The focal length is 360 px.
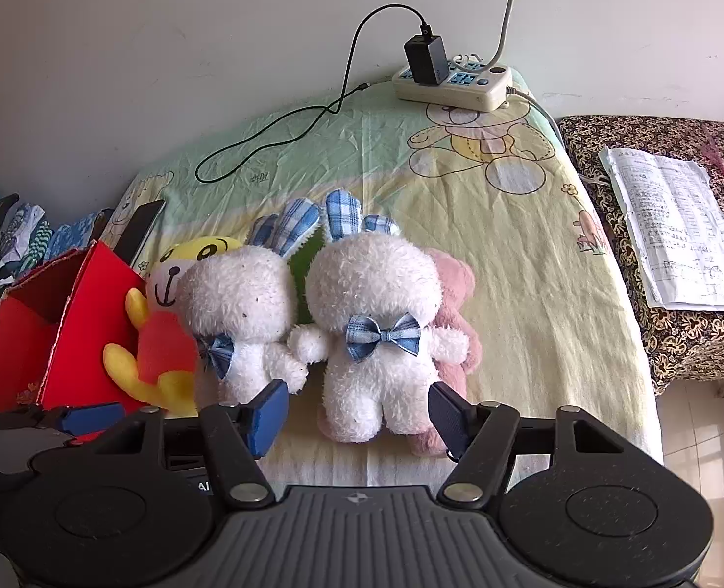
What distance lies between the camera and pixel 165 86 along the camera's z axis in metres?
0.524

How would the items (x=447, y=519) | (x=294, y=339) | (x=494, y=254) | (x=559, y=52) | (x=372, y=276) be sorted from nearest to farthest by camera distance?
(x=447, y=519)
(x=372, y=276)
(x=294, y=339)
(x=494, y=254)
(x=559, y=52)

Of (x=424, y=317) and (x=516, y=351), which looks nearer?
(x=424, y=317)

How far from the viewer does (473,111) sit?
425 millimetres

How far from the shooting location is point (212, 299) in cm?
20.0

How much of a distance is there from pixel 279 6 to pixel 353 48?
142mm

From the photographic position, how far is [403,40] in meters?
0.477

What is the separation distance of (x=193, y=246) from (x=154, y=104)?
1.501 feet

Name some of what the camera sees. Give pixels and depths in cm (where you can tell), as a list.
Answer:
- dark phone (141,227): 50.4 cm
- red box (77,332): 26.0 cm
- pink plush (455,293): 26.0 cm
- black cable (268,131)
- power strip (455,85): 41.4 cm
- tiger (160,342): 28.9 cm

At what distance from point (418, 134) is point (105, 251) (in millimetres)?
385

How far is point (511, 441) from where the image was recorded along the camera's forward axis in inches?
2.94

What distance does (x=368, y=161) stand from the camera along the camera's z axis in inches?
16.80

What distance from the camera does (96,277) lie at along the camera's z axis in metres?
0.286

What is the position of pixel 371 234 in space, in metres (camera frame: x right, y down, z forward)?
(0.005, -0.034, 0.210)

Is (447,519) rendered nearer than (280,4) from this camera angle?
Yes

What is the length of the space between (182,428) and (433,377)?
0.156 metres

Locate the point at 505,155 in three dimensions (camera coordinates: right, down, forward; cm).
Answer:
(16.0, -15.5, 36.7)

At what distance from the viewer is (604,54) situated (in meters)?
0.430
